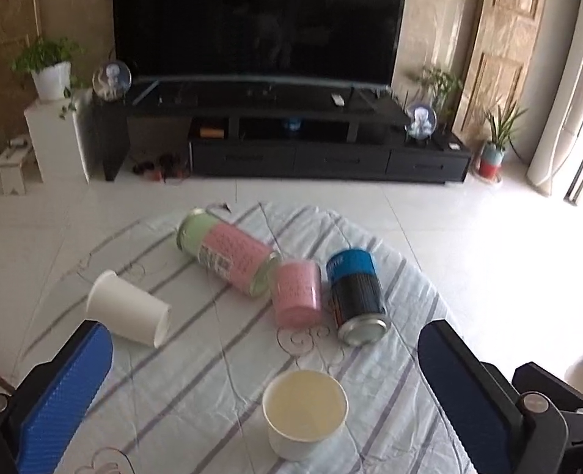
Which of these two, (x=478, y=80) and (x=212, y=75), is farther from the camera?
(x=478, y=80)

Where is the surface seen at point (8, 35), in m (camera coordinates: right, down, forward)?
(-1.513, -1.076, 1.380)

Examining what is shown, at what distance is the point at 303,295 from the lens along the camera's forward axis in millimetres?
432

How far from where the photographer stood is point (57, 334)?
39.2 cm

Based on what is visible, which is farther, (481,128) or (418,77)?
(481,128)

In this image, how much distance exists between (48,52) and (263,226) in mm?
1579

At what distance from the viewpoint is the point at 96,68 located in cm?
164.6

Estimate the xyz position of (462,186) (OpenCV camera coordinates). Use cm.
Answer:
(105.8, -29.3, 213.5)

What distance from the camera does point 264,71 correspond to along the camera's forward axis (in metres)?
1.775

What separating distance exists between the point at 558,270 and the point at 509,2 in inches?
60.46

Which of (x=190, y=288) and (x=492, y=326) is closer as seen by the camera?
(x=190, y=288)

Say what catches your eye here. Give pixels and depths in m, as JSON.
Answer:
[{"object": "green-and-pink canister", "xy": [228, 251], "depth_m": 0.463}, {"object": "upright paper cup", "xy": [304, 414], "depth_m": 0.293}, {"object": "blue-and-black can", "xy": [354, 296], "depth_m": 0.432}, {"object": "pink cup", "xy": [298, 292], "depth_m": 0.434}]

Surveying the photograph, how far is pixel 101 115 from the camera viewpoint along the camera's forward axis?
1.599 m

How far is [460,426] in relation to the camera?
0.285 ft

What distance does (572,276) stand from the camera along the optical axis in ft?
5.347

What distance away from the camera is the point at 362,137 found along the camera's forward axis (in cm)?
191.8

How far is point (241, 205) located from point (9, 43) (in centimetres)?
190.7

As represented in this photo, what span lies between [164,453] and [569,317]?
183.2cm
